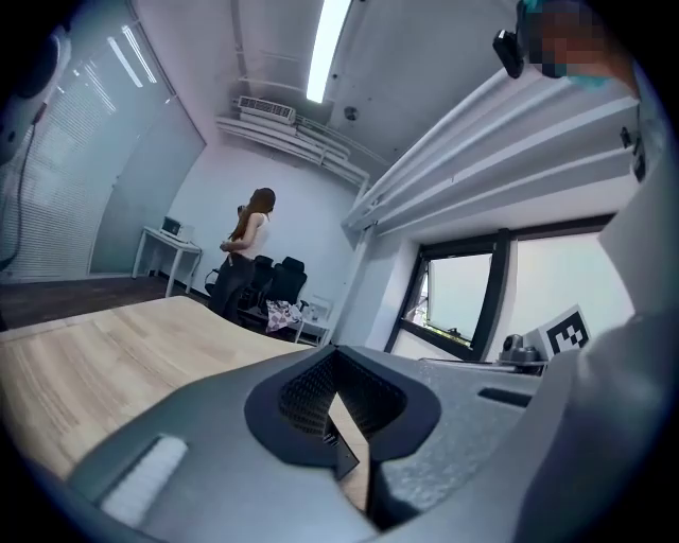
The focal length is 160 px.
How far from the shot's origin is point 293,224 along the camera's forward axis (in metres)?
2.398

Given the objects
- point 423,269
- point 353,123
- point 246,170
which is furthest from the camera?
point 246,170

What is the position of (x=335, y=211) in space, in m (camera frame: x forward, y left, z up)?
(2.565, 0.041, 0.951)

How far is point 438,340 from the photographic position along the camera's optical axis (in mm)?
1091

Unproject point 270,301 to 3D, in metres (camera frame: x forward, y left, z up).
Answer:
(2.050, 0.919, -0.441)

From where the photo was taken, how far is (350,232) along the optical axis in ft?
8.614

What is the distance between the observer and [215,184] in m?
2.023

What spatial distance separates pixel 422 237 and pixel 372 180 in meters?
1.398

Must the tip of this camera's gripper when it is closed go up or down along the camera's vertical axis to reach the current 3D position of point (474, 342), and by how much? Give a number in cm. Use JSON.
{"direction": "down", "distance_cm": 42.7}

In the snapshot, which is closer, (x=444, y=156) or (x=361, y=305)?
(x=444, y=156)

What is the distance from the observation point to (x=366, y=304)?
1.838 m

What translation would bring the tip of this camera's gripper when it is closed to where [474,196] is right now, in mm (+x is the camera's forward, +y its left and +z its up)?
(789, -979, 578)

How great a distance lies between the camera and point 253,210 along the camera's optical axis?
1.214 m

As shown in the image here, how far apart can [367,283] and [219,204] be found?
251.5 centimetres

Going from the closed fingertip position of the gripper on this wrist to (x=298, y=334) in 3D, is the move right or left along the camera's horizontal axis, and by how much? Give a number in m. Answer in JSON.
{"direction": "left", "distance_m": 0.527}

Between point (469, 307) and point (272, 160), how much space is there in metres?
3.325

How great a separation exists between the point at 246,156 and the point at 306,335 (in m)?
3.110

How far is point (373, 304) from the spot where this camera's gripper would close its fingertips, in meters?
1.657

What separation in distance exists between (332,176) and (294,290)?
1995 mm

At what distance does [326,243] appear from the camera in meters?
2.524

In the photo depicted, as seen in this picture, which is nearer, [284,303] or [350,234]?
[284,303]

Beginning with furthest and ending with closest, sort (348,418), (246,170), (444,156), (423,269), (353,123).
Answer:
1. (246,170)
2. (353,123)
3. (423,269)
4. (444,156)
5. (348,418)

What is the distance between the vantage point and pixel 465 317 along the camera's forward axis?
1.141m

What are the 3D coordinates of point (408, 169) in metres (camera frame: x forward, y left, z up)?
(0.991, -0.506, 0.718)

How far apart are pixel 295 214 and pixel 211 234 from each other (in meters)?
1.331

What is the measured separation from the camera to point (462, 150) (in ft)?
2.188

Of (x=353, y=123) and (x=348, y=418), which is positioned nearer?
(x=348, y=418)
